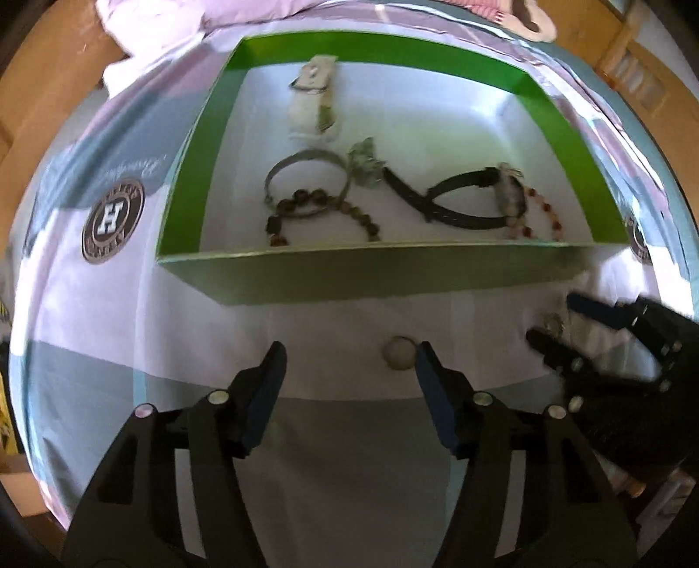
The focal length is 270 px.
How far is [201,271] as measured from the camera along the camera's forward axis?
93 mm

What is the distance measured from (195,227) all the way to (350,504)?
0.17m

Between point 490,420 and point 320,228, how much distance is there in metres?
0.14

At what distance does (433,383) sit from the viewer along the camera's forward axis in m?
0.09

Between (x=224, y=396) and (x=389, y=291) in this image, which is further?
(x=389, y=291)

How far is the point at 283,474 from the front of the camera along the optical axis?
0.390 ft

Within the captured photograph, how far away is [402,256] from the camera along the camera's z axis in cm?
9.6

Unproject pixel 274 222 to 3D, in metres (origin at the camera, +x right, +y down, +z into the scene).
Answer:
(-0.045, -0.034, 0.156)

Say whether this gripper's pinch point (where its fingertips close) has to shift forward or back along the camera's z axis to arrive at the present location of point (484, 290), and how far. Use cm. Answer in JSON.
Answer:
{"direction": "forward", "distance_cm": 3.2}

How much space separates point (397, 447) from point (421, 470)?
0.076 feet

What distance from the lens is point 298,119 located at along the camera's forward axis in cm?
14.9

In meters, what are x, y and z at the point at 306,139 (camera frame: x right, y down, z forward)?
(-0.031, -0.099, 0.172)

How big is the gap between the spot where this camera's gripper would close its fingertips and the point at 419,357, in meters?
0.04

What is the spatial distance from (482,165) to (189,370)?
0.27 meters

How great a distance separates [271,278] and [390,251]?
50 mm

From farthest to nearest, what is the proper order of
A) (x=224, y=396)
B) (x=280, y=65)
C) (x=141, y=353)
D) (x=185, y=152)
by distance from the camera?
(x=280, y=65), (x=141, y=353), (x=185, y=152), (x=224, y=396)

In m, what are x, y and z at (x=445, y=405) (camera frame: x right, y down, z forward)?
(0.031, 0.041, 0.077)

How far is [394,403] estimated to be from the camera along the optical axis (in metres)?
0.14

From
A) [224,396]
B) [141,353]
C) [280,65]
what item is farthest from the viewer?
[280,65]

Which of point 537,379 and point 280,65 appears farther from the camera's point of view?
point 280,65

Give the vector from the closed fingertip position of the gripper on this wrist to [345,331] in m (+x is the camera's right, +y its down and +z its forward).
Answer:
(-0.002, -0.005, 0.018)

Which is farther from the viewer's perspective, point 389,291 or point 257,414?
point 389,291

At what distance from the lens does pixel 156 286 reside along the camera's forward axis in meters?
0.14

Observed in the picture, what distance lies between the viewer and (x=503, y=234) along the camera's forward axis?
0.17m

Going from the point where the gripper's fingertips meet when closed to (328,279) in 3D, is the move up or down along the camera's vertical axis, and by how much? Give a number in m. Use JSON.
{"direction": "up", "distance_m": 0.034}

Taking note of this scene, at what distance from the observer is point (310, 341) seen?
14.5 cm

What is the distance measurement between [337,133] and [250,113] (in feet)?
0.27
